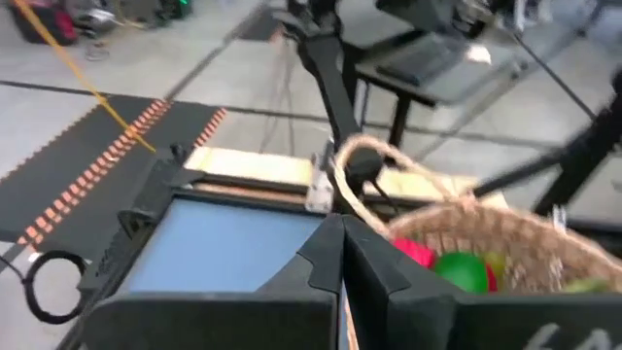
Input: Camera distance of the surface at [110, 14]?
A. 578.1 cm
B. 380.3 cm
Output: B
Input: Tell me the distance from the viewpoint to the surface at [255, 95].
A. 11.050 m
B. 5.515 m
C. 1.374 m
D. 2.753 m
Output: D
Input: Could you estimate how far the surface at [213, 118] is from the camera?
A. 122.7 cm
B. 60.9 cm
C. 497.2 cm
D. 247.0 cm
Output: D
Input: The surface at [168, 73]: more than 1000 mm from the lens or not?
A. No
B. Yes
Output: B
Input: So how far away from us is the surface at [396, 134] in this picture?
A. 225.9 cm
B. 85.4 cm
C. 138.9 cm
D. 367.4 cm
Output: C
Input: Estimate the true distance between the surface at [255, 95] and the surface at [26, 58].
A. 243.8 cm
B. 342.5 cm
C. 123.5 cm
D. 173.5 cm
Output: A
